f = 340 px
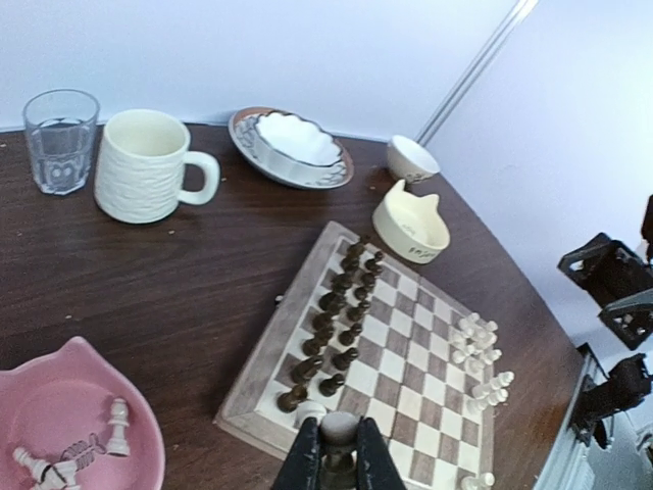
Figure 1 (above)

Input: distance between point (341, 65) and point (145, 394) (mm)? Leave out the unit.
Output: 606
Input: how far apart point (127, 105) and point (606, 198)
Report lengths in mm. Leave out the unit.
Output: 949
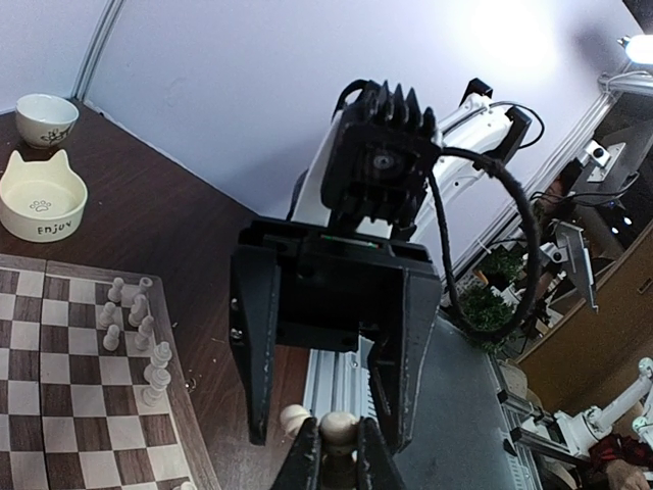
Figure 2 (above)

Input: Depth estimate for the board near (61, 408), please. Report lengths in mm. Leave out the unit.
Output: 199
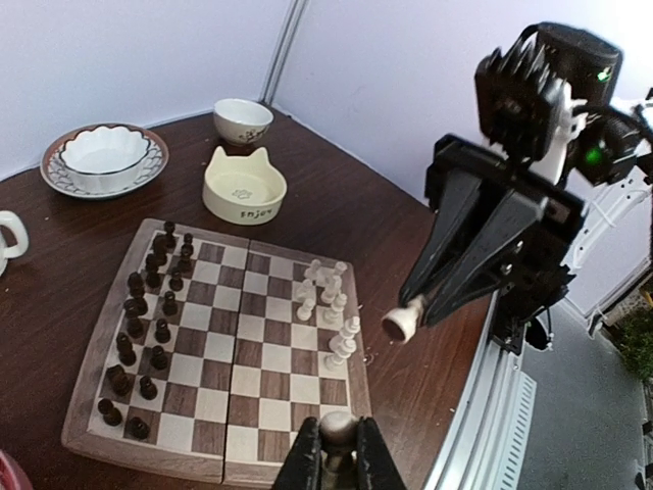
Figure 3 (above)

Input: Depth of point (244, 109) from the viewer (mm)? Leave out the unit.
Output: 642
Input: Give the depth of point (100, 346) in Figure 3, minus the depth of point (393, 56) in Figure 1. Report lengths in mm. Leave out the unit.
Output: -358
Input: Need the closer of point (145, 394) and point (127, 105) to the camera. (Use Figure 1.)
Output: point (145, 394)
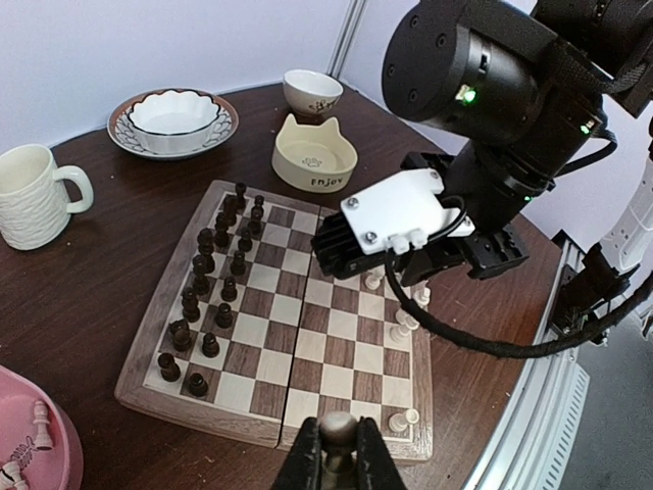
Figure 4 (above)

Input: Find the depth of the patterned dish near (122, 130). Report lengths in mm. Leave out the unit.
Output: 416
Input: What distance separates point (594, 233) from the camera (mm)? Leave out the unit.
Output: 625
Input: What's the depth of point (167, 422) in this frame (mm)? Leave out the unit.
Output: 250
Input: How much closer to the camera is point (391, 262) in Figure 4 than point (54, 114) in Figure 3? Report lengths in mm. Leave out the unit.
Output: 203
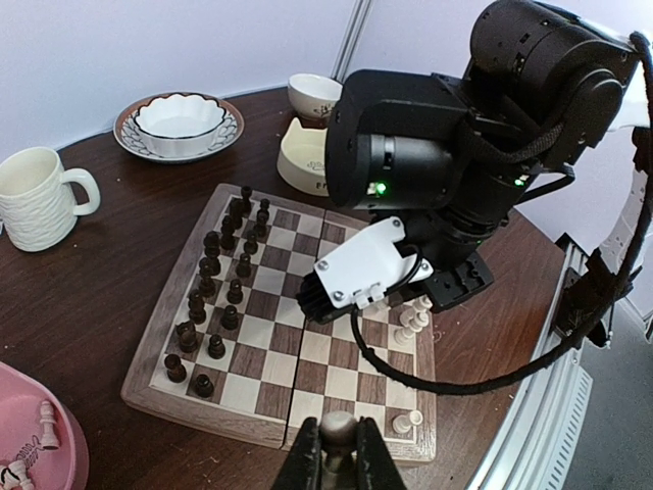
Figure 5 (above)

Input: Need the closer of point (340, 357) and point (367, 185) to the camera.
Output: point (367, 185)
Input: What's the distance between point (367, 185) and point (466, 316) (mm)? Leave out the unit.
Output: 343
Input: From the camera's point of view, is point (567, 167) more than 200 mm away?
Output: No
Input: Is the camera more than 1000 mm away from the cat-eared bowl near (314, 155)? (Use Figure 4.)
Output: No
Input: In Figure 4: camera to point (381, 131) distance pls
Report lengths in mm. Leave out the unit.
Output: 680
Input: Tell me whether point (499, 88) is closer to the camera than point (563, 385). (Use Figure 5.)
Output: Yes
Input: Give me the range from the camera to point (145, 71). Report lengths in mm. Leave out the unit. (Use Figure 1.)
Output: 388
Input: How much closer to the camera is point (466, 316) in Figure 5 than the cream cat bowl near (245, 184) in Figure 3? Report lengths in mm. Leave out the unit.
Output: 107
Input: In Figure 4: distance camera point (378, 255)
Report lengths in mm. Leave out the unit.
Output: 192
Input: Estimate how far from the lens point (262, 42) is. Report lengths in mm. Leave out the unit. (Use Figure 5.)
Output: 610
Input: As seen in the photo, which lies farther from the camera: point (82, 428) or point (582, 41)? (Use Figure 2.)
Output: point (582, 41)
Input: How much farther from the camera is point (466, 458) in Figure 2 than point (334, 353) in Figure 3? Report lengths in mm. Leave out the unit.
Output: 137
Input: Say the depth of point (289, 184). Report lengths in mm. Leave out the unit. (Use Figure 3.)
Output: 600
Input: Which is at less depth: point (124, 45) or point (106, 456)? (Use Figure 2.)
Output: point (106, 456)
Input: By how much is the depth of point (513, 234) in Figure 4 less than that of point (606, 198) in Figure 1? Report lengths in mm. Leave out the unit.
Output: 383
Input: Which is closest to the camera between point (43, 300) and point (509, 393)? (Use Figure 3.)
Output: point (43, 300)
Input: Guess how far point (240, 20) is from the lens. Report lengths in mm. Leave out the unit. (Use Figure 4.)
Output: 538
